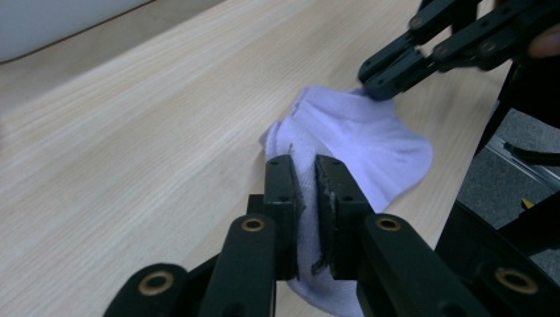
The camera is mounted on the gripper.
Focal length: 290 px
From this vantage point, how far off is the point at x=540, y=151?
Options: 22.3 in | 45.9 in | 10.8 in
45.9 in
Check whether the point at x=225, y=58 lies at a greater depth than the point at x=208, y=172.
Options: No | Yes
Yes
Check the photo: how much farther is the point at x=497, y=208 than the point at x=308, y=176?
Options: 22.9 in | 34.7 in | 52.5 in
34.7 in
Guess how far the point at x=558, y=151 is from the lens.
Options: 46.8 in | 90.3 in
46.8 in
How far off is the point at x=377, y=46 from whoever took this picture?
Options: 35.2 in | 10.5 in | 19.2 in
10.5 in
